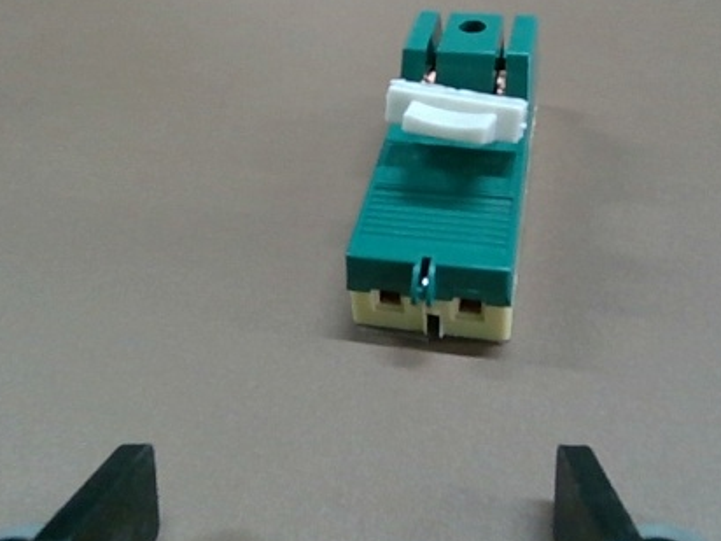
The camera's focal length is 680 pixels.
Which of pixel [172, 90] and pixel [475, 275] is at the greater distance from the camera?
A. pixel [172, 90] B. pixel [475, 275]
A

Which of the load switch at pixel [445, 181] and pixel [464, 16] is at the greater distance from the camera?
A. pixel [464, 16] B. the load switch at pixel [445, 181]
A

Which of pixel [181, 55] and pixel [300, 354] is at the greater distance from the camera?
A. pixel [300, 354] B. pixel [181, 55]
B

